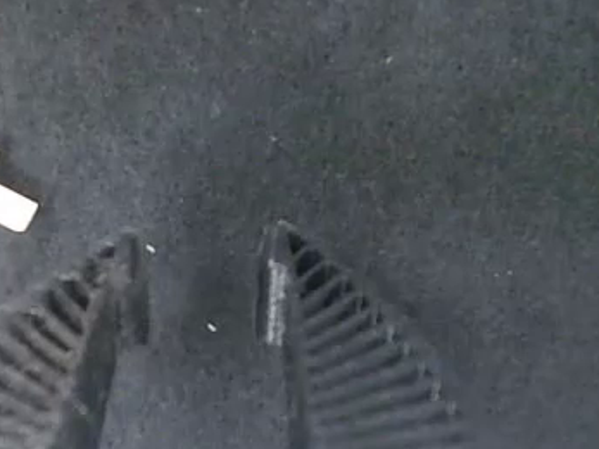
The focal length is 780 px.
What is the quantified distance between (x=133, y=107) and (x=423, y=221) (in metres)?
0.06

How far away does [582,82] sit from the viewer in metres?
0.15

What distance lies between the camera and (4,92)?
0.431 ft

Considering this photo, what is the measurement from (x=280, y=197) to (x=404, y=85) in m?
0.03

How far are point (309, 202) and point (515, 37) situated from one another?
1.87 inches

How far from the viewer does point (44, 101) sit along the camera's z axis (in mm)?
132

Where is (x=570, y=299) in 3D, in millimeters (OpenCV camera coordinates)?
(49, 13, 155)

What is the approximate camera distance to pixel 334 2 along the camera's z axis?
0.14 m

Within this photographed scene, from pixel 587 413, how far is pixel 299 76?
0.08 metres

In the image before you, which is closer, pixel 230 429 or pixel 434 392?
pixel 434 392

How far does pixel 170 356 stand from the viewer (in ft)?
0.47

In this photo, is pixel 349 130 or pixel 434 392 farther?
pixel 349 130

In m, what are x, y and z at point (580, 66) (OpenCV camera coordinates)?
(0.051, -0.029, 0.150)

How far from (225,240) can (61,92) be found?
3.9 centimetres

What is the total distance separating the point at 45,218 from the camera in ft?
0.45

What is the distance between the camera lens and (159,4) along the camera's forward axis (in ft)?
0.43

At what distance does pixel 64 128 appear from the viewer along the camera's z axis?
0.13 metres

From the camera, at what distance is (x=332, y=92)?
141mm

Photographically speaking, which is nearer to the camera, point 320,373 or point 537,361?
point 320,373

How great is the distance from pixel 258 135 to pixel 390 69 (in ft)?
0.09

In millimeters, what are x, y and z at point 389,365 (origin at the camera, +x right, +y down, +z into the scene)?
(11, 17, 102)
